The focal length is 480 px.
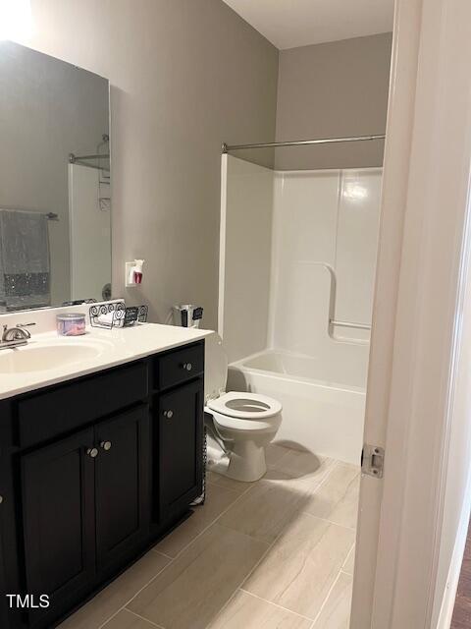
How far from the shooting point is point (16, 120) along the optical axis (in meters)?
1.82

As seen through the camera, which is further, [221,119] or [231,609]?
[221,119]

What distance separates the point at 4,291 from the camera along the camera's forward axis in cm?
184

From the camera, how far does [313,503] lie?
2426 millimetres

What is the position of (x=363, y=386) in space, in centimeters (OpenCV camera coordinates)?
(94, 53, 350)

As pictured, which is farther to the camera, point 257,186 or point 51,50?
point 257,186

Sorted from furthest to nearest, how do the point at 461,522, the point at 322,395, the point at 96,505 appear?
the point at 322,395, the point at 461,522, the point at 96,505

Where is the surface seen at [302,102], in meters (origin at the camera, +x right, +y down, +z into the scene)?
(0.50, -1.59, 3.58)

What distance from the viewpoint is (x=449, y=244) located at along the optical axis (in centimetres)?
68

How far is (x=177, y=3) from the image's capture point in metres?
2.52

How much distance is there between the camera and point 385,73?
3273 millimetres

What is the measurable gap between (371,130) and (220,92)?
3.72ft

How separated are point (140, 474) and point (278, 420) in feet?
3.05

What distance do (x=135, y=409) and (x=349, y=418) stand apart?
1.50 metres

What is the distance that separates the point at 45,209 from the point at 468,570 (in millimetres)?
2385

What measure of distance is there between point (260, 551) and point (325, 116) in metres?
2.93

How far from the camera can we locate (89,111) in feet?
6.90

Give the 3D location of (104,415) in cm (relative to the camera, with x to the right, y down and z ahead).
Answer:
(-46, 35, 166)

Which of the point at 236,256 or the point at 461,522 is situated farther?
the point at 236,256

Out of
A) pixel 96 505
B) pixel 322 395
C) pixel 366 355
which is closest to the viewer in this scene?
pixel 96 505

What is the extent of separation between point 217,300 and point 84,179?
132cm

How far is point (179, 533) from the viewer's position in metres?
2.13

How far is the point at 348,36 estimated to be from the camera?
131 inches
